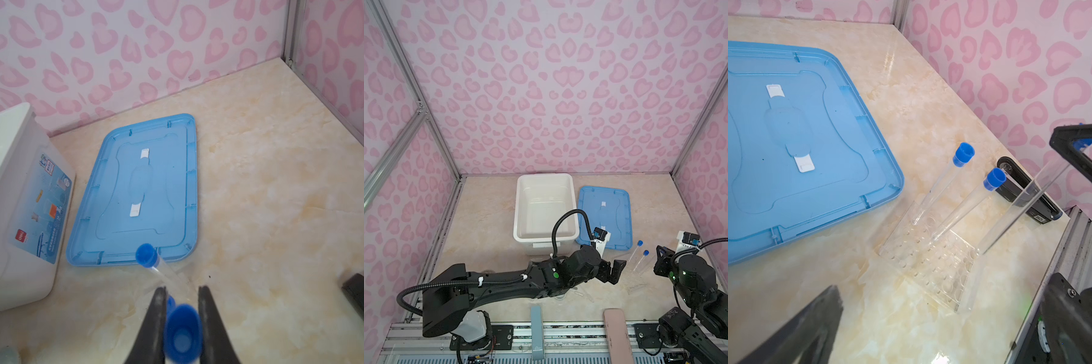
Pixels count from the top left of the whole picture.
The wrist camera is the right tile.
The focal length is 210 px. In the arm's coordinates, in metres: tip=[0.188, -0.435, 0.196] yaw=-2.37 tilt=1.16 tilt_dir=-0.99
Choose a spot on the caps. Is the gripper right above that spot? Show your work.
Caps: pixel (963, 154)
Spot straight below the gripper: (869, 328)
Gap right in the image ≈ 0.035 m
Gap up in the image ≈ 0.116 m
Image right, in the arm's axes = (cos(yaw), sin(yaw)) = (cos(-2.37), sin(-2.37)) = (-0.717, -0.697)
Image up, in the arm's axes = (-sin(yaw), cos(yaw)) = (0.697, -0.717)
Move = gap right × image right + gap up × image up = 0.035 × (-0.717, -0.697) + 0.116 × (0.697, -0.717) = (0.056, -0.108) m
New position = tip + move = (0.188, -0.435) + (0.056, -0.108) = (0.244, -0.543) m
Distance to move = √(0.056² + (-0.108)²) = 0.122 m
Lined up (within 0.02 m)? 0.122 ≥ 0.02, so no
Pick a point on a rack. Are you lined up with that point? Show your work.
Rack: pixel (936, 270)
Spot straight below the gripper: (869, 328)
Gap right in the image ≈ 0.080 m
Gap up in the image ≈ 0.065 m
Image right, in the arm's axes = (cos(yaw), sin(yaw)) = (cos(-2.37), sin(-2.37)) = (-0.717, -0.697)
Image up, in the arm's axes = (-sin(yaw), cos(yaw)) = (0.697, -0.717)
Move = gap right × image right + gap up × image up = 0.080 × (-0.717, -0.697) + 0.065 × (0.697, -0.717) = (-0.012, -0.102) m
New position = tip + move = (0.188, -0.435) + (-0.012, -0.102) = (0.176, -0.537) m
Distance to move = √((-0.012)² + (-0.102)²) = 0.103 m
Lined up (within 0.02 m)? 0.103 ≥ 0.02, so no
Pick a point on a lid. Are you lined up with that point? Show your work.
Lid: pixel (764, 140)
Spot straight below the gripper: (869, 328)
Gap right in the image ≈ -0.180 m
Gap up in the image ≈ 0.196 m
Image right, in the arm's axes = (cos(yaw), sin(yaw)) = (cos(-2.37), sin(-2.37)) = (-0.717, -0.697)
Image up, in the arm's axes = (-sin(yaw), cos(yaw)) = (0.697, -0.717)
Move = gap right × image right + gap up × image up = -0.180 × (-0.717, -0.697) + 0.196 × (0.697, -0.717) = (0.266, -0.015) m
New position = tip + move = (0.188, -0.435) + (0.266, -0.015) = (0.454, -0.450) m
Distance to move = √(0.266² + (-0.015)²) = 0.266 m
Lined up (within 0.02 m)? 0.266 ≥ 0.02, so no
